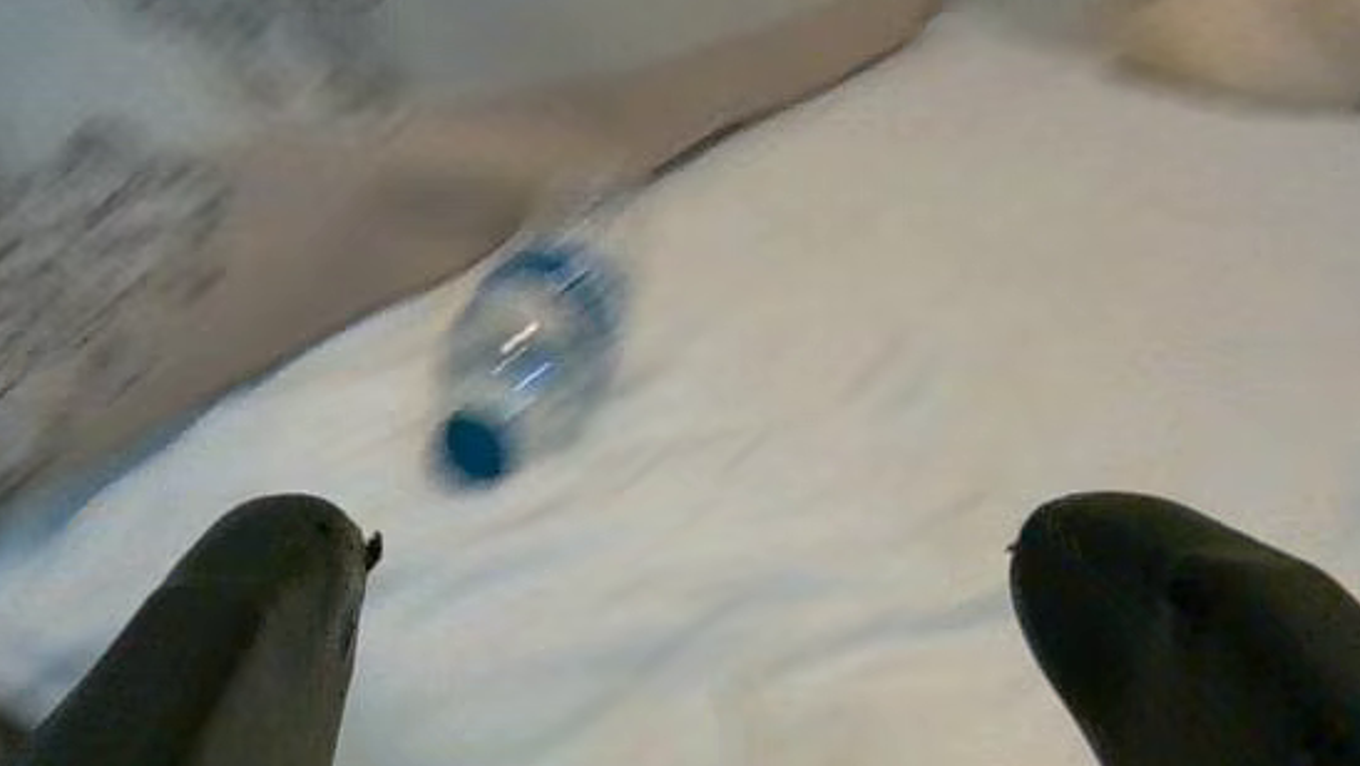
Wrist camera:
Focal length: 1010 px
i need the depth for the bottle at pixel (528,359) approx. 41.7 centimetres
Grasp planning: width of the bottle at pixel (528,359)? approx. 7.3 centimetres
